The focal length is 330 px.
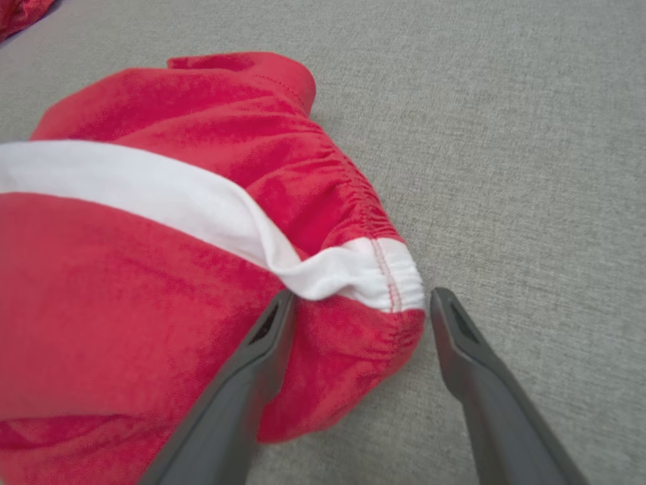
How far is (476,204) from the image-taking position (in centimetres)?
12.0

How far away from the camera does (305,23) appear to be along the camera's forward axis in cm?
21.0

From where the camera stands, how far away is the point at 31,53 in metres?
0.310

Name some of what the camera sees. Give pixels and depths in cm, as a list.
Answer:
- gathered elastic waistband (393, 269): 8.7 cm

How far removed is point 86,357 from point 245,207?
0.059 m

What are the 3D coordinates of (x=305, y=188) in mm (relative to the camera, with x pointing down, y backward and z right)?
(-16, -99, -5)

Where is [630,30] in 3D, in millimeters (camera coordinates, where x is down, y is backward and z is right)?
(-109, -148, 158)

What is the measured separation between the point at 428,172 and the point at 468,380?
8.6cm

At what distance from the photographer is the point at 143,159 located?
104mm

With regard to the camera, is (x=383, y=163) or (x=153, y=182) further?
(x=383, y=163)

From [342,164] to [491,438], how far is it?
0.259 ft

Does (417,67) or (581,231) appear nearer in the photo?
(581,231)

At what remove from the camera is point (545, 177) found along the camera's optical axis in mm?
119

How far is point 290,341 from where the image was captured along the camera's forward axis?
9.4cm

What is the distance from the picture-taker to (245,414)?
0.069 metres

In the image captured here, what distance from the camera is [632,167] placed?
113 mm

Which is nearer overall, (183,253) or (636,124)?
(183,253)

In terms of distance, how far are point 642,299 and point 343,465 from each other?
10.6 centimetres
